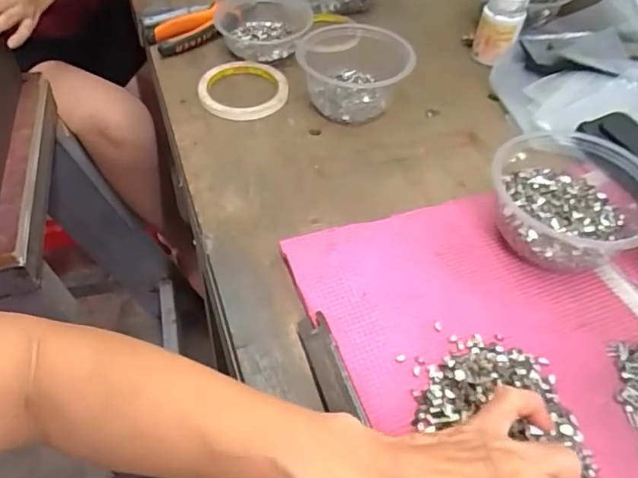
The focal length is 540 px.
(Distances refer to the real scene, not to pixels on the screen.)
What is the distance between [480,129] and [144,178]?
1.602 ft

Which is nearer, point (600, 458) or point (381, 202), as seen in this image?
point (600, 458)

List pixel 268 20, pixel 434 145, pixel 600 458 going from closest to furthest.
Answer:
pixel 600 458, pixel 434 145, pixel 268 20

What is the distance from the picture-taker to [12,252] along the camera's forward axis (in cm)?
46.2

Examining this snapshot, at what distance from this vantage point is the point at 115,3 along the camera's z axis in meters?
0.831

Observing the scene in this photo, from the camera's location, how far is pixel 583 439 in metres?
0.357

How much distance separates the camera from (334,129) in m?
0.543

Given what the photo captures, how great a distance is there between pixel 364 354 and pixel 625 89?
1.386ft

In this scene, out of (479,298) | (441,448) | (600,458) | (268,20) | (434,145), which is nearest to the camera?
(441,448)

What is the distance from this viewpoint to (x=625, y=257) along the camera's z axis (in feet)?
1.447

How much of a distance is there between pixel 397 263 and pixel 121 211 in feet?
1.902

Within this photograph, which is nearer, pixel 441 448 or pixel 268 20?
pixel 441 448

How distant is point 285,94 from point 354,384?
1.048 ft

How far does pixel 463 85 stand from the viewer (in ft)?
1.958

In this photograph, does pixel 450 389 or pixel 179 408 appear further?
pixel 450 389

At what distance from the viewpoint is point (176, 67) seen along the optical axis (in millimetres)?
593

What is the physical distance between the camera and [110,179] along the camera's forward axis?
31.23 inches

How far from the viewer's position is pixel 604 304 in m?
0.423

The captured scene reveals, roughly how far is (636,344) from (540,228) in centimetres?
9.5

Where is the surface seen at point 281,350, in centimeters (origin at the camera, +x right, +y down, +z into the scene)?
(-2.8, 7.8, 38.9)

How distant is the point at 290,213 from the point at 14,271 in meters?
0.274

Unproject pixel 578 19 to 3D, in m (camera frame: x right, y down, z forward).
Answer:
(0.296, -0.255, 0.630)

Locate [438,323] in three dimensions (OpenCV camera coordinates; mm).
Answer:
(82, 58, 399)
